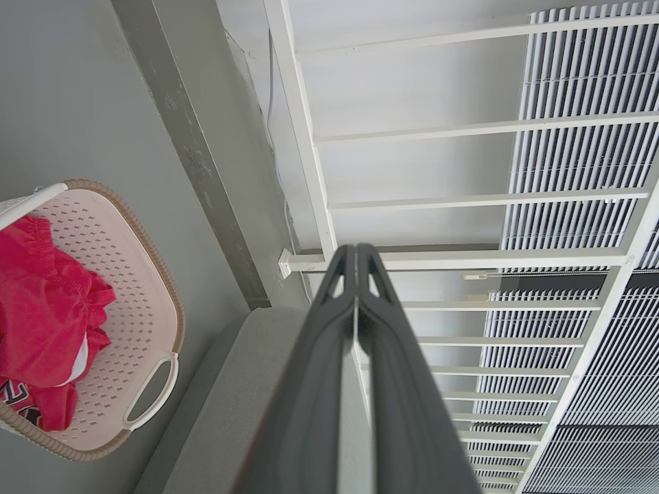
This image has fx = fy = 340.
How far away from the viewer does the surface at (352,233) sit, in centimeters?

Roughly 114.2 centimeters

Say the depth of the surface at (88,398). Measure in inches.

Roughly 17.4 inches

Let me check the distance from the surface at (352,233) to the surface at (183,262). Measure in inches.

Roughly 22.8 inches

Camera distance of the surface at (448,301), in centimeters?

Roughly 108.5 centimeters

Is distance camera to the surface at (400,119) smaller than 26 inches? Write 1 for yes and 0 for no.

0

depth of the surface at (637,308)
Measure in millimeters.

Roughly 1009 millimeters

